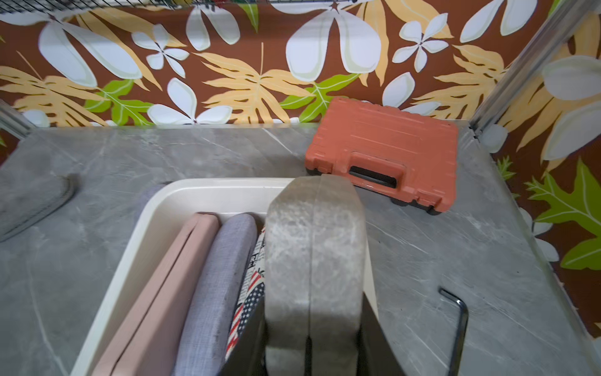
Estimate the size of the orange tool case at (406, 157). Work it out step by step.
Actual size ≈ 25.8 cm
Edges: (317, 132), (455, 172)
Apparent size = sqrt((455 - 317)^2 + (172 - 132)^2) = 144 px
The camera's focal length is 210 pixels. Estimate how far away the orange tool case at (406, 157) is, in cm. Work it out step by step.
Distance = focal length * actual size / apparent size = 210 * 25.8 / 144 = 37.6 cm
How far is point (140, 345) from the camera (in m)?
0.161
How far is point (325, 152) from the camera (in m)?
0.403
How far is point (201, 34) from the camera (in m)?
0.396
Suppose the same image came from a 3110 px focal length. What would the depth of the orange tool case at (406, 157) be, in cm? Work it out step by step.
Distance = focal length * actual size / apparent size = 3110 * 25.8 / 144 = 557.2 cm
